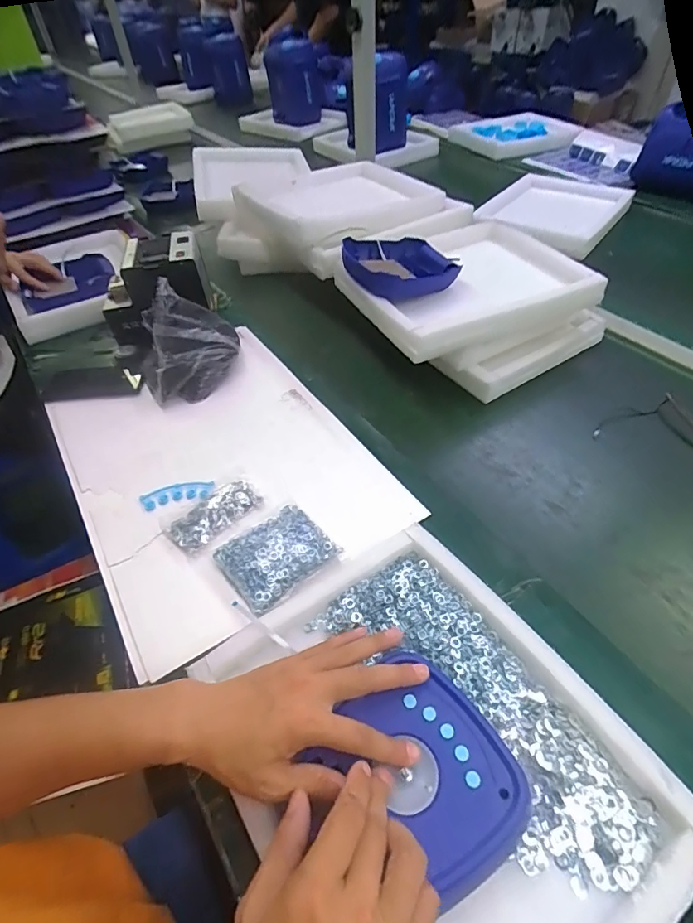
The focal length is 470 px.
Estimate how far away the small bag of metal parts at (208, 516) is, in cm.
60.2
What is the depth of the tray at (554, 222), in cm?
110.1
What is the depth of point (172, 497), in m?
0.630
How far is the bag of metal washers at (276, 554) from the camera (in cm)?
54.8
